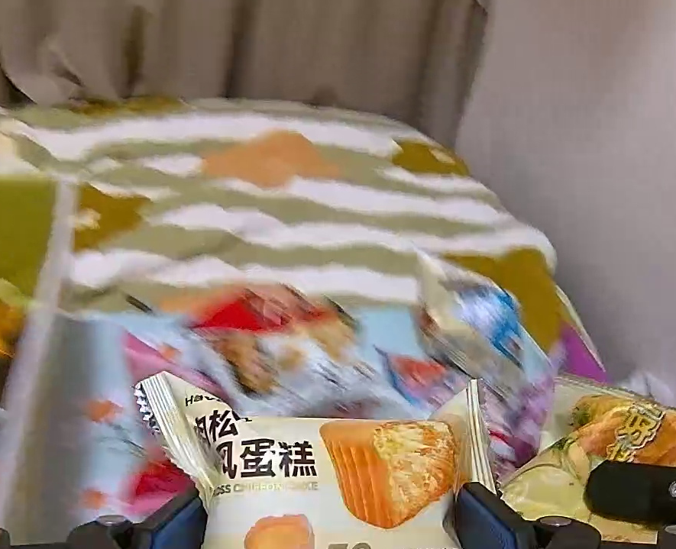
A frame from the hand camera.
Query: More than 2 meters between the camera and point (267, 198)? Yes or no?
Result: No.
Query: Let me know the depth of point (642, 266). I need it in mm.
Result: About 966 millimeters.
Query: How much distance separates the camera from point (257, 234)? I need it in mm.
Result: About 919 millimeters.
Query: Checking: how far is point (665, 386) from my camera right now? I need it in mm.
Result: About 897 millimeters.
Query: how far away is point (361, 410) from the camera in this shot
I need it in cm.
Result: About 27.5 centimeters.
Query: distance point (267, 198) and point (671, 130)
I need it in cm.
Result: About 74.2 centimeters.
